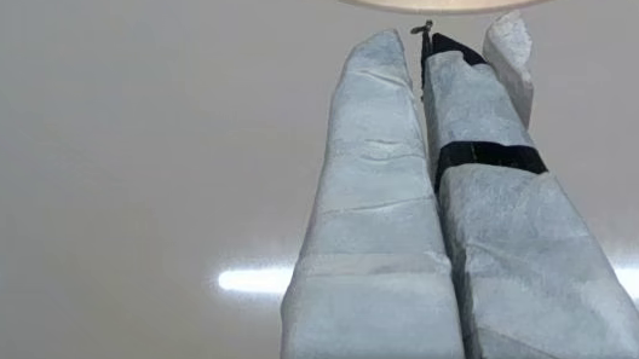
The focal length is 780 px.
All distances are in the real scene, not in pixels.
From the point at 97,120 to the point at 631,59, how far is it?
0.748 feet

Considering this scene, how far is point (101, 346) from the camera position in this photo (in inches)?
12.57

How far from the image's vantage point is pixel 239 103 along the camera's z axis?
1.098 feet

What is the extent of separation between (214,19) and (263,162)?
7.0 centimetres

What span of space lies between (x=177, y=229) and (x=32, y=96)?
0.09 metres

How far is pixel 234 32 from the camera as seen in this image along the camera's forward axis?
342 millimetres

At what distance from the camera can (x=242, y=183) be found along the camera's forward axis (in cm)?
32.6

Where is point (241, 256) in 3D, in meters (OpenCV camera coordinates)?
(-0.030, 0.030, 0.320)

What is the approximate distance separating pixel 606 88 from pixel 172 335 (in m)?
0.20

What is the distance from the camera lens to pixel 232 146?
13.00 inches

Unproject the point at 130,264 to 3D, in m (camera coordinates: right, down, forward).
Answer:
(-0.076, 0.033, 0.325)

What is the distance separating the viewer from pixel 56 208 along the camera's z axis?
1.098 ft

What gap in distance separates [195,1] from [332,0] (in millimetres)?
62

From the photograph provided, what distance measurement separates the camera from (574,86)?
0.32 metres

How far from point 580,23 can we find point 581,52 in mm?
14

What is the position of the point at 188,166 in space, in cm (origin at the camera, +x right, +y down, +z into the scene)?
(-5.4, -0.6, 33.1)

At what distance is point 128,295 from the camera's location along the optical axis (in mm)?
322

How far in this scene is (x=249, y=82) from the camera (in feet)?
1.10
